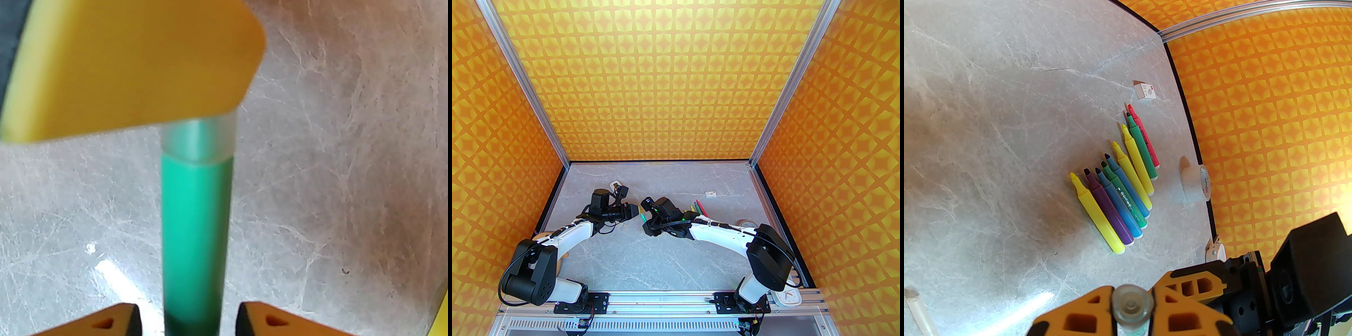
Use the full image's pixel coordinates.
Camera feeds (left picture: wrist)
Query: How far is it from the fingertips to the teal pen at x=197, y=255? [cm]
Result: 2.4 cm
